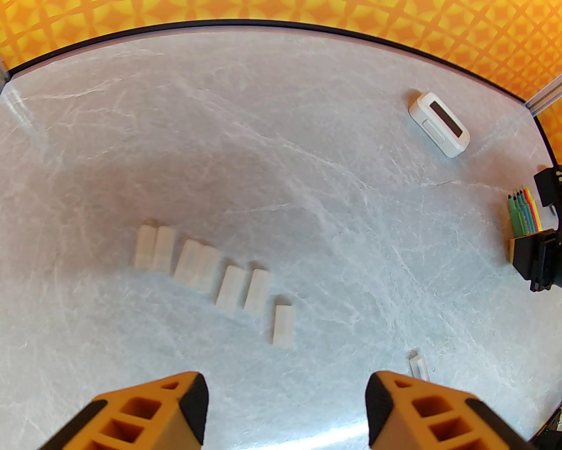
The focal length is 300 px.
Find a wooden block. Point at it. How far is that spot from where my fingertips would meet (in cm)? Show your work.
Where the fingertips would meet: at (264, 372), depth ≈ 9.2 cm
Wooden block: at (258, 291), depth ≈ 23.7 cm
Ahead = object depth − fingertip depth = 23.7 − 9.2 = 14.5 cm
Right of the fingertips ≈ -1.2 cm
Down from the fingertips ≈ -0.1 cm
Straight-line distance = √(ahead² + right² + down²) = √(14.5² + (-1.2)² + (-0.1)²) = 14.5 cm
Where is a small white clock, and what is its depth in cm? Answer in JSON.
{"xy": [430, 113], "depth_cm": 30.7}
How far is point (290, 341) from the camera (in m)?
0.230
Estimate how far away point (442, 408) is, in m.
0.062
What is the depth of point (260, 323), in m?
0.235
